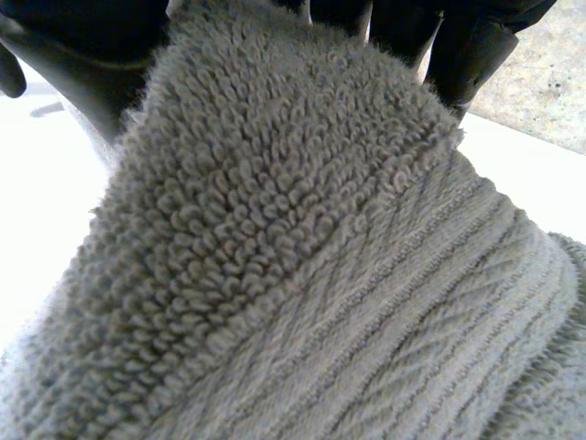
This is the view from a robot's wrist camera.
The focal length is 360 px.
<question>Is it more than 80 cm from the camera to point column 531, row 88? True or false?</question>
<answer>false</answer>
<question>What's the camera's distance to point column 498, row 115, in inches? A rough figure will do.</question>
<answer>23 in</answer>
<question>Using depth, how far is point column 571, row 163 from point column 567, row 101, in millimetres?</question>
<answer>96 mm</answer>
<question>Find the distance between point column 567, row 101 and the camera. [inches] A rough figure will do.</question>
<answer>20 in</answer>
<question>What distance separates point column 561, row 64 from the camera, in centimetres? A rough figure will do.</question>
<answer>51 cm</answer>
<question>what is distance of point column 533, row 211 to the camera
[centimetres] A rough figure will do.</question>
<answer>40 cm</answer>
